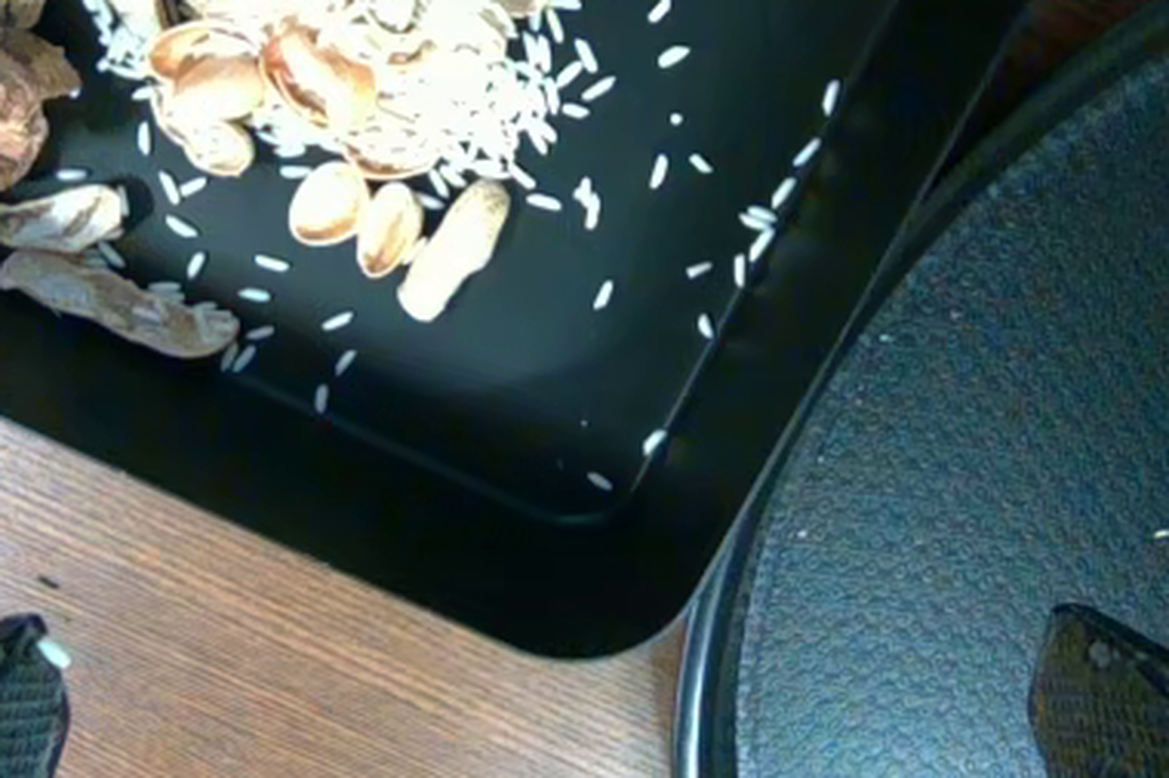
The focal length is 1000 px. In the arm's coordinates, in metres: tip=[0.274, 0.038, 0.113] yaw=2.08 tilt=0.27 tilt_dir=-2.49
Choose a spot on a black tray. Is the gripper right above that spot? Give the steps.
Black tray: pixel (426, 484)
Going straight down, the gripper lands at: (572, 363)
Error right in the picture ≈ -0.031 m
Error up in the picture ≈ -0.027 m
Picture right, in the arm's axes = (cos(yaw), sin(yaw)) = (cos(2.08), sin(2.08)) = (-0.487, 0.873)
Picture up, in the arm's axes = (-sin(yaw), cos(yaw)) = (-0.873, -0.487)
Move = error right × picture right + error up × picture up = -0.031 × (-0.487, 0.873) + (-0.027) × (-0.873, -0.487) = (0.039, -0.014) m
New position = tip + move = (0.274, 0.038) + (0.039, -0.014) = (0.313, 0.024) m
Length of the move = √(0.039² + (-0.014)²) = 0.041 m
Lined up (within 0.02 m)? 0.041 ≥ 0.02, so no
